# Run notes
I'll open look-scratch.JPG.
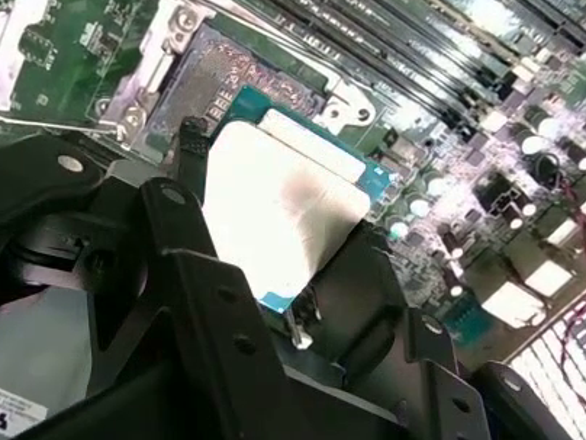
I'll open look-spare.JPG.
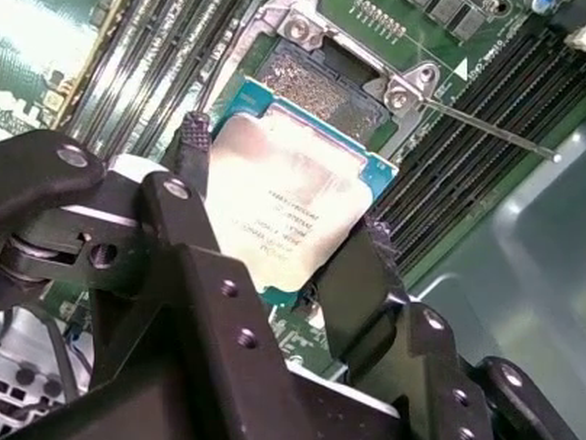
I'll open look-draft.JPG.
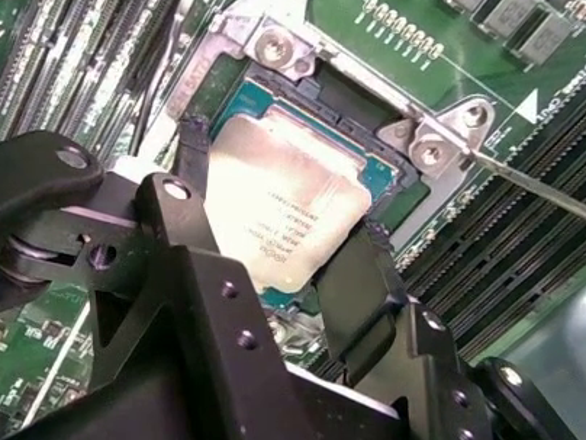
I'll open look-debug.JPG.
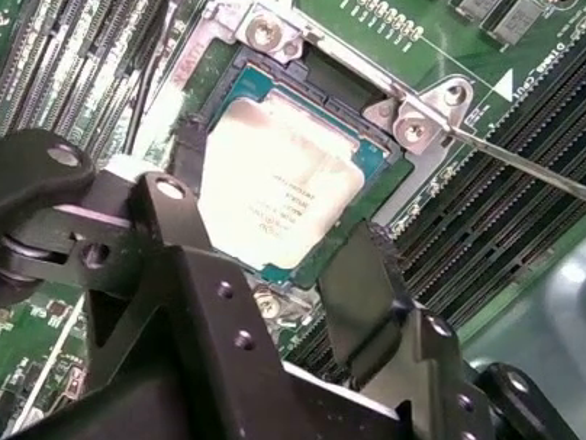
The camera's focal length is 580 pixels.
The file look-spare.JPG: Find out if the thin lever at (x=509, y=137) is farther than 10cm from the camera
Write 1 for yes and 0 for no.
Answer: 1
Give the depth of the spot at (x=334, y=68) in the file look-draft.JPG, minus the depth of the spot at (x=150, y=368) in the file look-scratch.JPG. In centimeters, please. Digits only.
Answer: 6.4
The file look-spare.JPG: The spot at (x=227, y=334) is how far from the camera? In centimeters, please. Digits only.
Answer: 7.5
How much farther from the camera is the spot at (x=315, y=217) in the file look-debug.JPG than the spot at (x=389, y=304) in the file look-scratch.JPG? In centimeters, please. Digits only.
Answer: 3.6
